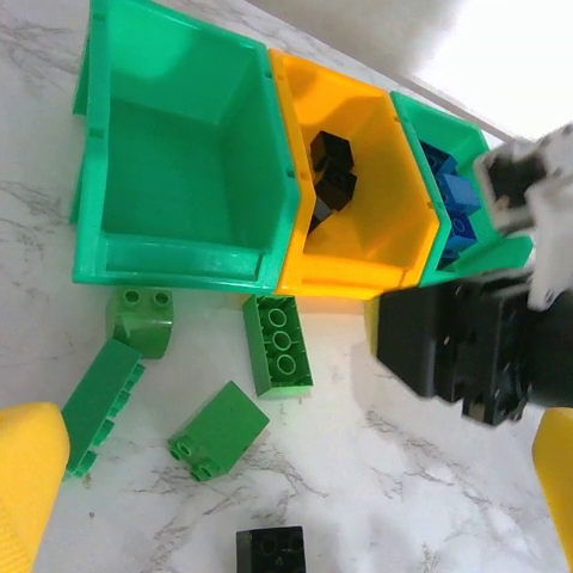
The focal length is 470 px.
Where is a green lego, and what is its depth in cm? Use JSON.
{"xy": [210, 442], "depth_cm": 23.7}
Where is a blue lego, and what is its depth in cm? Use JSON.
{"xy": [460, 196], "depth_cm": 40.9}
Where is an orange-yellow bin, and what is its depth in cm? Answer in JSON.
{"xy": [370, 250], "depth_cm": 40.0}
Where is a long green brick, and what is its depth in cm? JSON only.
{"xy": [99, 396], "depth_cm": 22.0}
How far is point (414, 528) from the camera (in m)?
0.310
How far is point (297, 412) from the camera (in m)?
0.307
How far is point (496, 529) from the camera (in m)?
0.345
